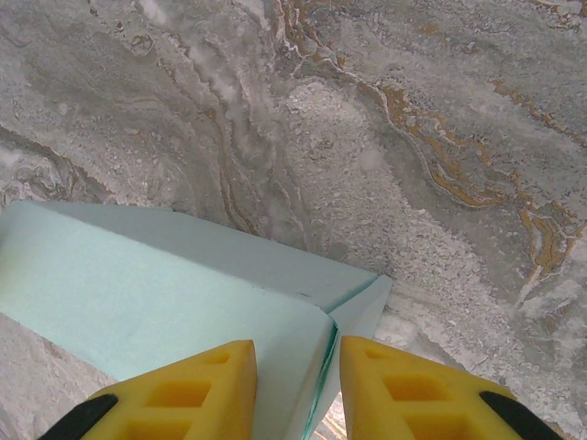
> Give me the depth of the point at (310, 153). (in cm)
around 21.2 centimetres
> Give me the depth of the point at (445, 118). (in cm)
around 18.4 centimetres
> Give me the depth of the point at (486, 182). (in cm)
around 17.6 centimetres
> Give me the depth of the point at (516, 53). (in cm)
around 17.2 centimetres
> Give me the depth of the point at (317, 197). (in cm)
around 21.0 centimetres
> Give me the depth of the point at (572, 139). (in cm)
around 16.3 centimetres
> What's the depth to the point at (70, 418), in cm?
around 5.8 centimetres
